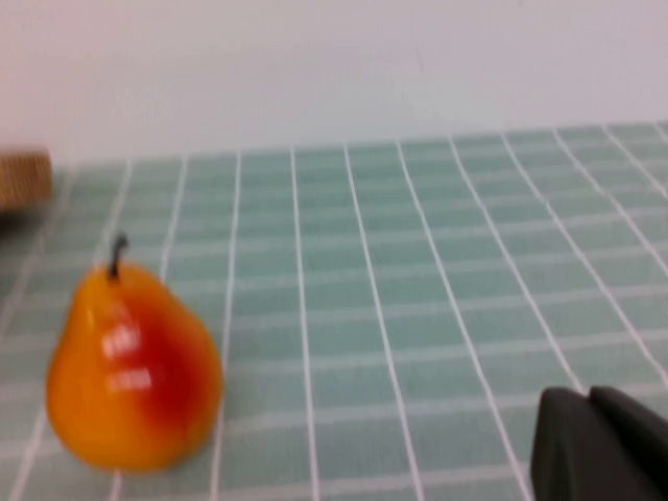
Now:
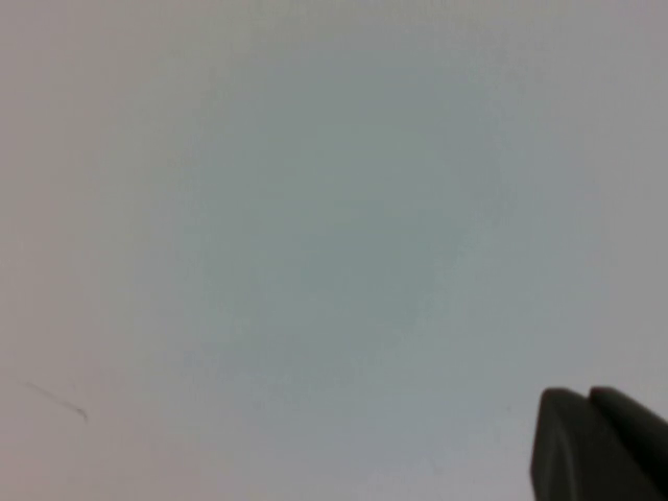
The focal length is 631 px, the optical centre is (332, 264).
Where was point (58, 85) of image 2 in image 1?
out of view
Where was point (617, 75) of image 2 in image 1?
out of view
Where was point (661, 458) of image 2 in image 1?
on the gripper
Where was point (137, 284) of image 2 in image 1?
out of view
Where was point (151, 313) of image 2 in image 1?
out of view
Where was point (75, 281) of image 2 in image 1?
out of view
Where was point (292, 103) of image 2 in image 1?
out of view
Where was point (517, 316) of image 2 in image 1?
out of view
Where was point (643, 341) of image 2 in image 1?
out of view
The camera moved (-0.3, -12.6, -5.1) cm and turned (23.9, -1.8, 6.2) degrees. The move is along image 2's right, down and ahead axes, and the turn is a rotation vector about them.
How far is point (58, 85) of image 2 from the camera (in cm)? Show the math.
Match in image 1: out of view, so can't triangulate
Depth ≈ 50.5 cm
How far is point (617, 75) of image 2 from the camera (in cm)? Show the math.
Match in image 1: out of view, so can't triangulate
Depth ≈ 48.1 cm
